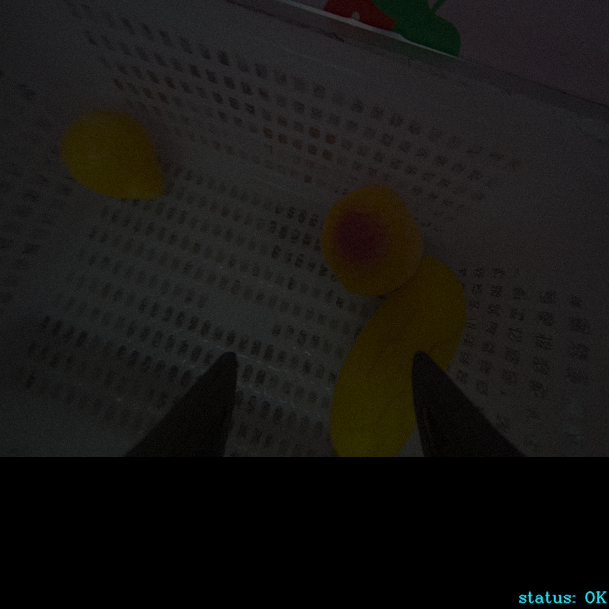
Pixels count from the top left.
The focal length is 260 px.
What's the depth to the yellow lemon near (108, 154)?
Looks like 16.6 centimeters.
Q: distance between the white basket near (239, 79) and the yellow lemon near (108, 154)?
About 9.4 centimeters.
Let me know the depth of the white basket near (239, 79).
Maybe 14.3 centimeters.
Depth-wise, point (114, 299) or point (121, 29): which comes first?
Closer: point (121, 29)
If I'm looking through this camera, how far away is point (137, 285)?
Its depth is about 19.8 centimeters.
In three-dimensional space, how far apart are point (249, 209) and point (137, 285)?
Around 9.5 centimeters.
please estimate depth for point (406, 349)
Maybe 14.1 centimeters.
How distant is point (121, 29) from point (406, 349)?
About 22.5 centimeters apart.
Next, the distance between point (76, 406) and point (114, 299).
approx 6.7 centimeters
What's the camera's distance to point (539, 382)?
I'd say 11.5 centimeters.
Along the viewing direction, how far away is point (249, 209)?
Looks like 20.7 centimeters.
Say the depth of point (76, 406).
I'd say 18.7 centimeters.
